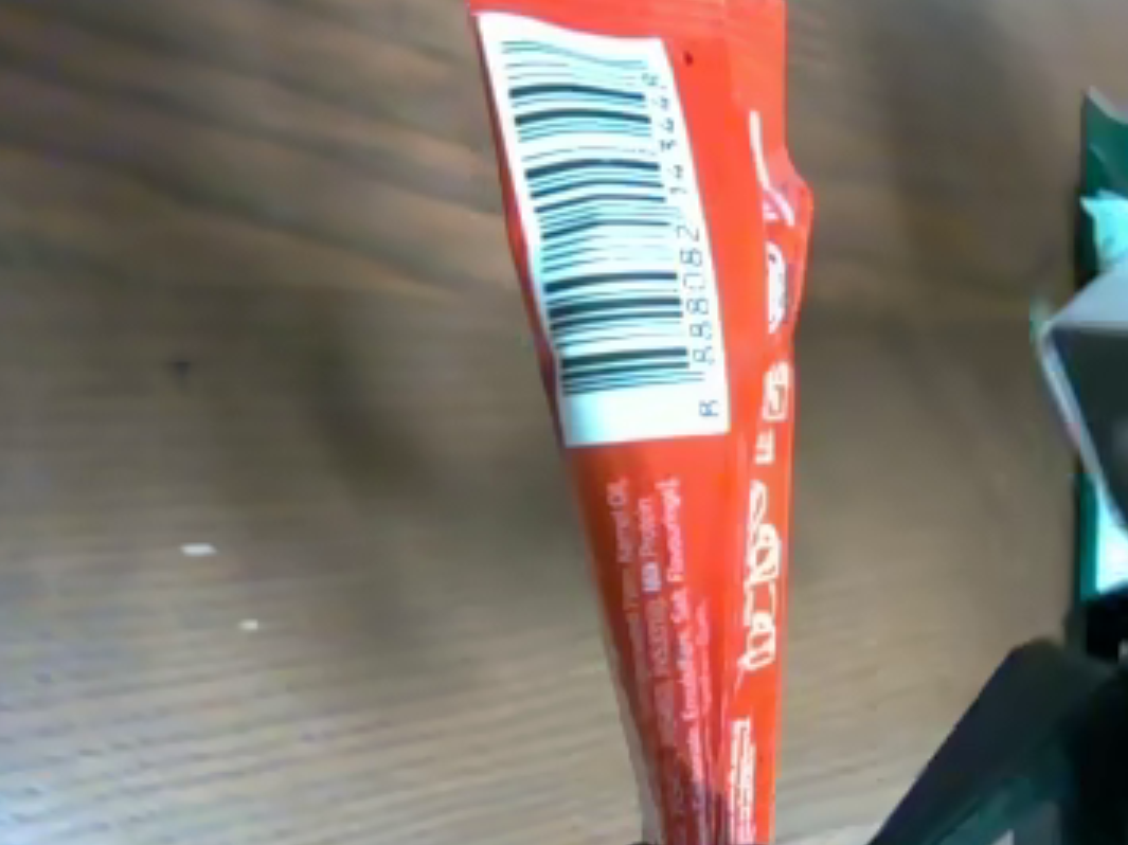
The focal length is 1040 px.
[request] longest dimension the barcode
(in centimeters) A rough figure will do. Number only.
[reply] 3
[request] Distance of the barcode from the lens (centimeters)? A rough figure will do. Number only.
[reply] 9
